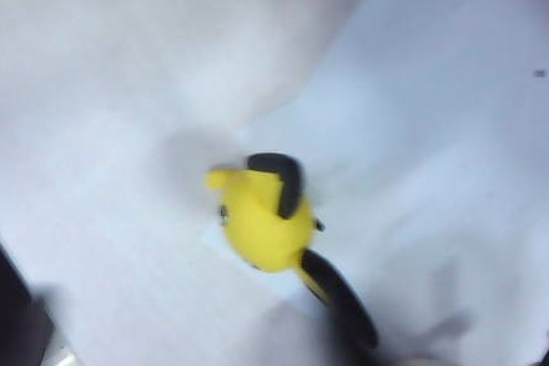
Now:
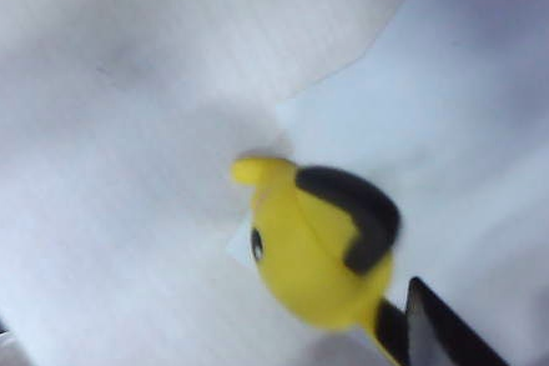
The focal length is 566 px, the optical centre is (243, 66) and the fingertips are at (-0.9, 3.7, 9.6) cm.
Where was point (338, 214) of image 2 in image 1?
[272, 177]
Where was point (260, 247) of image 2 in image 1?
[225, 216]
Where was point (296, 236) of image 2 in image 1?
[246, 202]
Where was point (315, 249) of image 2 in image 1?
[258, 207]
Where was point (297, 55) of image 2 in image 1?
[250, 95]
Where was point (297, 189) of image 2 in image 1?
[248, 169]
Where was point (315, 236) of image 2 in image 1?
[258, 199]
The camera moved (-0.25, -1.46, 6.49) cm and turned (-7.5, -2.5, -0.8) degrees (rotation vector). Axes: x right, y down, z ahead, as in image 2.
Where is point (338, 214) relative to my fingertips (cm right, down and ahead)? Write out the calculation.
Match in image 1: (272, 177)
Lens distortion: small
Without the rotation = (272, 177) rotated by (7.5, 2.5, 0.8) degrees = (295, 102)
Shift in y = 102 − 214 = -112 px
Pixels from centre = 102 − 66 = 36 px
Depth = (focal length × move down − pixels from centre × move ahead) ÷ shift = (566 × (-1.46) − 36 × 6.49) ÷ (-112) = (-826.36 − 233.64) ÷ (-112) = -1060 ÷ (-112) = 9.5 cm
Right of the camera = (x − centre x) × depth ÷ focal length = (338 − 243) × 9.5 ÷ 566 = 1.6 cm
Down from the camera = (y − centre y) × depth ÷ focal length = (214 − 66) × 9.5 ÷ 566 = 2.5 cm
From the fingertips = (right, down, depth) − fingertips = (1.6, 2.5, 9.5) − (-0.9, 3.7, 9.6) = (2.5, -1.2, -0.1) cm
If I closed now, would that point be between the fingertips? maybe
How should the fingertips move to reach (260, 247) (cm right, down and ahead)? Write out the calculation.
Match in image 1: (225, 216)
Lens distortion: small
Without the rotation = (225, 216) rotated by (7.5, 2.5, 0.8) degrees = (248, 139)
Shift in y = 139 − 247 = -108 px
Pixels from centre = 139 − 66 = 73 px
Depth = (focal length × move down − pixels from centre × move ahead) ÷ shift = (566 × (-1.46) − 73 × 6.49) ÷ (-108) = (-826.36 − 473.77) ÷ (-108) = -1300.13 ÷ (-108) = 12.0 cm
Right of the camera = (x − centre x) × depth ÷ focal length = (260 − 243) × 12.0 ÷ 566 = 0.4 cm
Down from the camera = (y − centre y) × depth ÷ focal length = (247 − 66) × 12.0 ÷ 566 = 3.8 cm
From the fingertips = (right, down, depth) − fingertips = (0.4, 3.8, 12.0) − (-0.9, 3.7, 9.6) = (1.3, 0.1, 2.4) cm
If I closed now, would that point be between the fingertips? no
